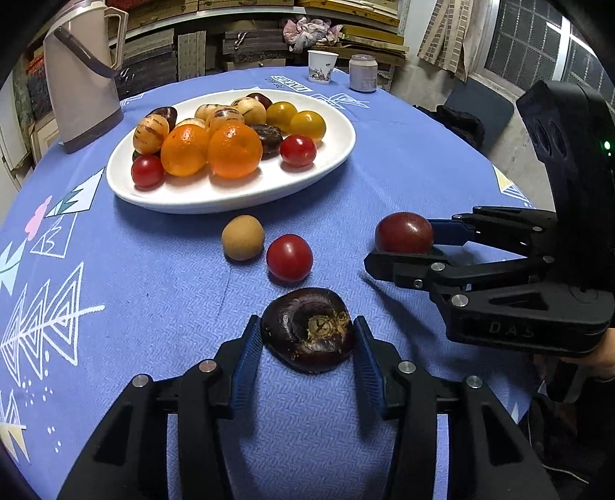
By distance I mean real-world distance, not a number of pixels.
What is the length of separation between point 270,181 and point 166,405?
0.176 m

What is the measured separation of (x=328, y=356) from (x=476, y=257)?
168 mm

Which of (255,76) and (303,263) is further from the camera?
(255,76)

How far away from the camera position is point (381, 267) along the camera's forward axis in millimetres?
136

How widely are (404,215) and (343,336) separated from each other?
8.6 centimetres

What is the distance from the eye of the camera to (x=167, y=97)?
14.23 inches

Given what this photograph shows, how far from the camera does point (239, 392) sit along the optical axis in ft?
0.236

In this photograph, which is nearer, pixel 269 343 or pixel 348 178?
pixel 269 343

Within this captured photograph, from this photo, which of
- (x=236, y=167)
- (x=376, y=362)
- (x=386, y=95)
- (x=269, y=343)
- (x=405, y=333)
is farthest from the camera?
(x=386, y=95)

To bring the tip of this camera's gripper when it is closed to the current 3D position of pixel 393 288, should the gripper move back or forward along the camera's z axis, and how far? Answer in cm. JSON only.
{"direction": "forward", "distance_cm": 2.0}

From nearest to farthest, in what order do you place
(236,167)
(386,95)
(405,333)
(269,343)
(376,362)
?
(376,362) < (269,343) < (405,333) < (236,167) < (386,95)

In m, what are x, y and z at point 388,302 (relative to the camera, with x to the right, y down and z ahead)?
(0.051, 0.026, 0.144)

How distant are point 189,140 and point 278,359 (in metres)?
0.175

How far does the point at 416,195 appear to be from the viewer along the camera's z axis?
0.214 meters

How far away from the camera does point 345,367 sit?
11.8 centimetres

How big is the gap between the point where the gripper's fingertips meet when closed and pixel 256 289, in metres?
0.037

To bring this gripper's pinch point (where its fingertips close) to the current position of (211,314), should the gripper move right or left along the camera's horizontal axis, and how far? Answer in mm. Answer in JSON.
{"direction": "left", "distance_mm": 56}

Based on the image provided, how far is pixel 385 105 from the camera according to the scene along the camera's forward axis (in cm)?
39.1

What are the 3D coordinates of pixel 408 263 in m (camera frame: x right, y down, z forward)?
(0.055, 0.001, 0.122)

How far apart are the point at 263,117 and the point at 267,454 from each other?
27.8cm

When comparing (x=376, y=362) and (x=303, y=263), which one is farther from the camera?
(x=303, y=263)

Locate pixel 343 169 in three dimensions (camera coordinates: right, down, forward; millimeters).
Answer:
(35, -94, 224)

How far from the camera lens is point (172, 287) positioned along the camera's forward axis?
13.3 centimetres

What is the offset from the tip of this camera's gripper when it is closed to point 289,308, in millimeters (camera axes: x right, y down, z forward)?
(-9, -12, -18)

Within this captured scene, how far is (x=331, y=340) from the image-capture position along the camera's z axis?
0.353 feet

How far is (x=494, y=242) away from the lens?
0.417ft

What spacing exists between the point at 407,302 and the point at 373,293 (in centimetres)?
2.4
